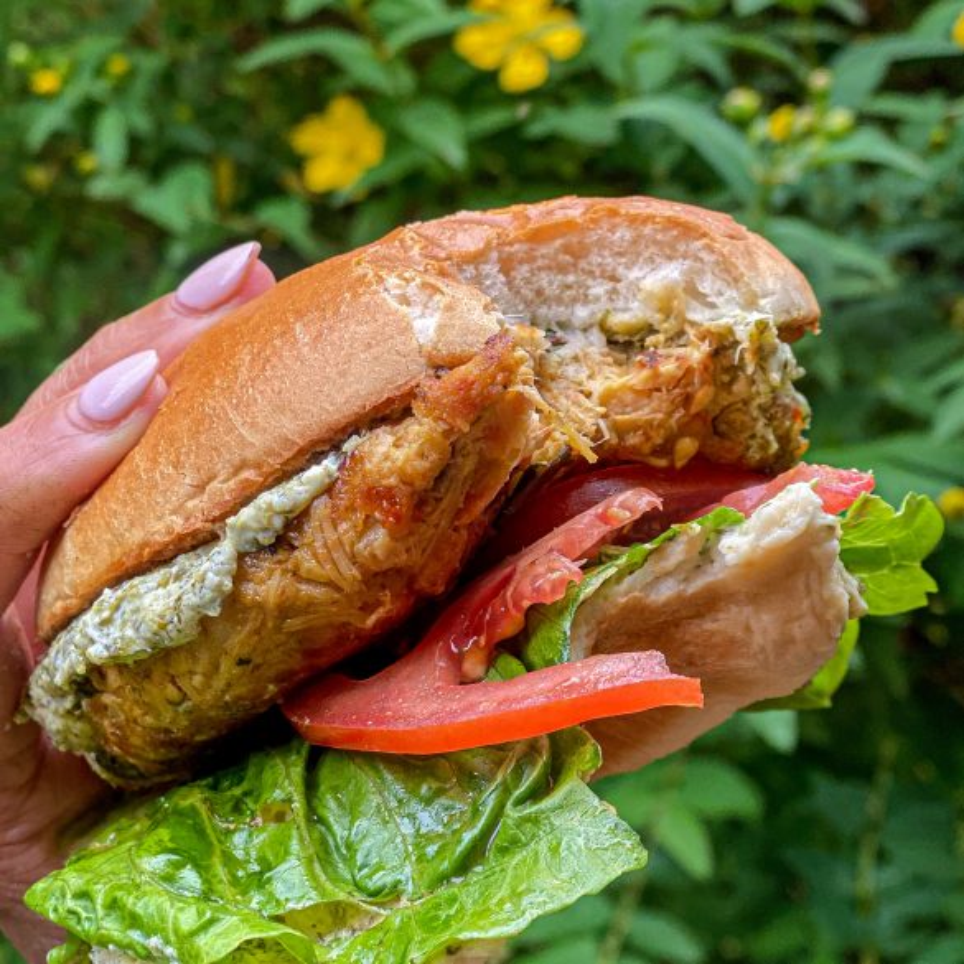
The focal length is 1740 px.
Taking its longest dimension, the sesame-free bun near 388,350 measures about 10.3 cm.
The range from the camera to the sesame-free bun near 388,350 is 22.0 cm.
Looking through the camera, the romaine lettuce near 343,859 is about 23.2 cm away.
